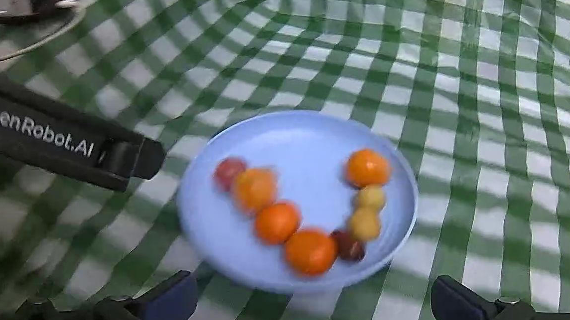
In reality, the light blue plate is 0.20 metres wide.
